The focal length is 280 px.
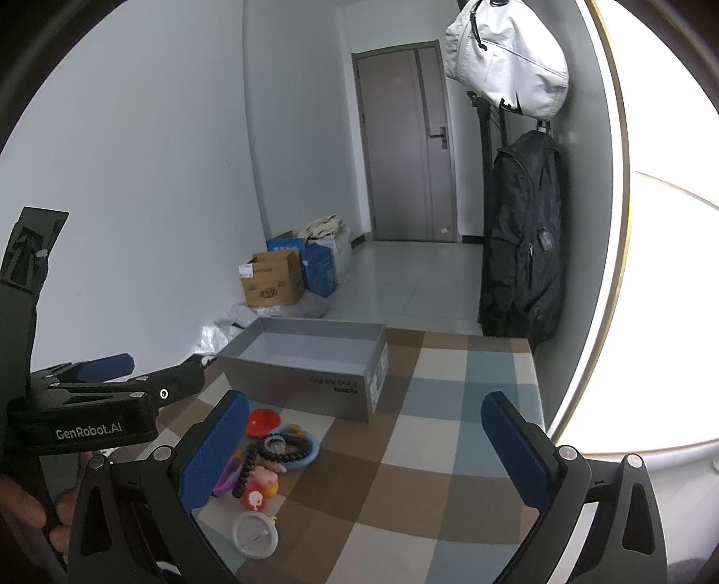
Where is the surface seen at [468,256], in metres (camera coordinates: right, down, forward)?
(0.791, -0.438, 2.051)

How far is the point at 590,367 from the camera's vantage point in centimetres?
32.6

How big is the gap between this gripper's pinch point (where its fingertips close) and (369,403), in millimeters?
136

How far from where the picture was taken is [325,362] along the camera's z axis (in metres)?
0.357

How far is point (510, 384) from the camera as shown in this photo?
279 mm

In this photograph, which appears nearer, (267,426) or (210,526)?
(210,526)

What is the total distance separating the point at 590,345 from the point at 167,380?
47.9 cm

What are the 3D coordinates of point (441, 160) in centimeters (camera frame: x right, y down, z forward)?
(64.5, -132.6, 209.3)

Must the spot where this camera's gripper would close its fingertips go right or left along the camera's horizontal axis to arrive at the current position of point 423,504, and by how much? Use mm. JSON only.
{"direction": "right", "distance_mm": 42}

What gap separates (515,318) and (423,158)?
2.175 m

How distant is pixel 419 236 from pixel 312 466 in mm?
2504

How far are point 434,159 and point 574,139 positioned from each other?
212.3cm

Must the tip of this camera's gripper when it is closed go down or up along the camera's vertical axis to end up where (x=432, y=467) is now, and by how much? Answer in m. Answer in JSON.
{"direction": "down", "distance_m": 0.096}

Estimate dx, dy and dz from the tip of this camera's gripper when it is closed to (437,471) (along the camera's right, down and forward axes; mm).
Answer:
(58, 98, 72)

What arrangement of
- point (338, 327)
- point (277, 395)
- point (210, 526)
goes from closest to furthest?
point (210, 526)
point (277, 395)
point (338, 327)

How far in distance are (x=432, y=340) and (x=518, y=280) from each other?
0.216m

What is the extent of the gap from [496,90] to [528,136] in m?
0.131

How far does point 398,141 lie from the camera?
2.140m

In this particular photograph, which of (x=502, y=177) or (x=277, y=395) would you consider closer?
(x=277, y=395)

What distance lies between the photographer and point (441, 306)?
1.370m

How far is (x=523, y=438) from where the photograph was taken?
70 mm

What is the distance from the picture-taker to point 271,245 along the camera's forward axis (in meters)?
1.411

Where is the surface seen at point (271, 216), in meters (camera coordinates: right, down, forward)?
(-0.552, -0.550, 1.458)

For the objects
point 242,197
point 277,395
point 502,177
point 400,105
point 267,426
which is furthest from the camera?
point 400,105

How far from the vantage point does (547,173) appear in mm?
357

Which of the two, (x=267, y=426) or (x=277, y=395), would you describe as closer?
(x=267, y=426)

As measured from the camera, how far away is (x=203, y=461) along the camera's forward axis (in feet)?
0.208
